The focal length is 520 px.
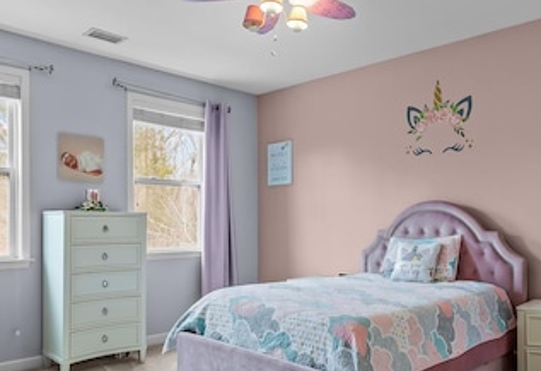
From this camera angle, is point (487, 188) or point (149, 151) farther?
point (149, 151)

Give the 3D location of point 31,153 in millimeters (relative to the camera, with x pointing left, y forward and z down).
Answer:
(1774, 4225, -221)

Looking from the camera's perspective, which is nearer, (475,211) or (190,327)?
(190,327)

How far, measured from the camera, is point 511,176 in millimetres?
3612

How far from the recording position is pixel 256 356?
101 inches

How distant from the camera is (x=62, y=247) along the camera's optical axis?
394 centimetres

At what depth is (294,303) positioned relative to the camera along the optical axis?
2682 mm

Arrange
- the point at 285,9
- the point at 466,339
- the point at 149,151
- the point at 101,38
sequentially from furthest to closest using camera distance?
the point at 149,151
the point at 101,38
the point at 285,9
the point at 466,339

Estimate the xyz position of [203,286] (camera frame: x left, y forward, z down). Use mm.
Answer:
(626, 5084, 984)

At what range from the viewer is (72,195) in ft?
14.5

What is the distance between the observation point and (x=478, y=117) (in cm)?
384

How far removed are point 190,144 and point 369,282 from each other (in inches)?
98.1

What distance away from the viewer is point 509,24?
365cm

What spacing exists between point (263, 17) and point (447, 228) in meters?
2.06

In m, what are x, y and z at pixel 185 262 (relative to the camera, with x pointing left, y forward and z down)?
(0.80, 5.09, 0.75)

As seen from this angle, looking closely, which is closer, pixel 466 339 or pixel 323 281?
pixel 466 339

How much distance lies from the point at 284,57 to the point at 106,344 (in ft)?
8.81

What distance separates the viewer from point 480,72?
385 cm

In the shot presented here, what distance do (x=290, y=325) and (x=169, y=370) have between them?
71.9 inches

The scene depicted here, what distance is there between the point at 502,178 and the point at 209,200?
2709 millimetres

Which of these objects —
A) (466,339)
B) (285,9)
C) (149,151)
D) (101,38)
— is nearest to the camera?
(466,339)

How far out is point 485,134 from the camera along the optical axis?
378 centimetres

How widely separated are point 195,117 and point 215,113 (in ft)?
0.65
